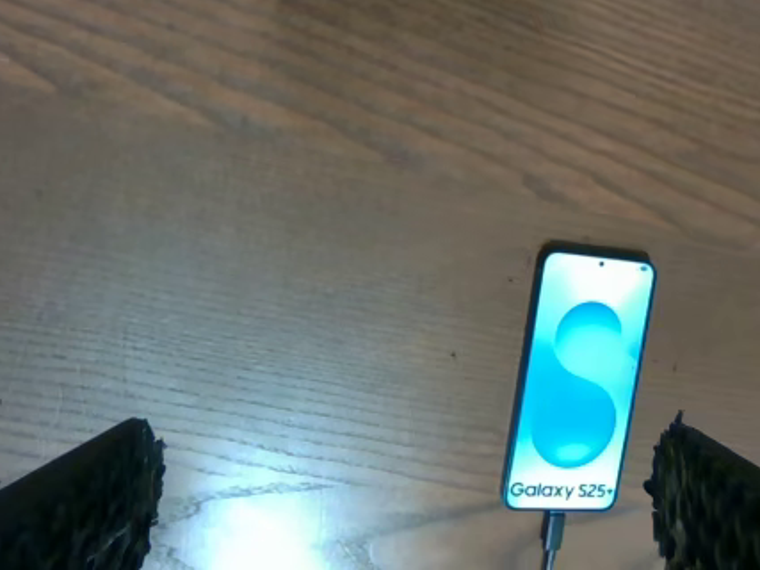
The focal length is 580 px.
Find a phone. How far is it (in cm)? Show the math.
Location: (591, 296)
Opposite edges: (556, 510), (600, 248)
Size in the image = √((600 − 556)² + (510 − 248)²) = 266 px
Real size ≈ 16.0 cm
Distance = focal length × real size / size in the image = 580 × 16.0 / 266 = 34.9 cm
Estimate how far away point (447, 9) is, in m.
0.307
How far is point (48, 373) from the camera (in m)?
0.281
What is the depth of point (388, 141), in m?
0.307
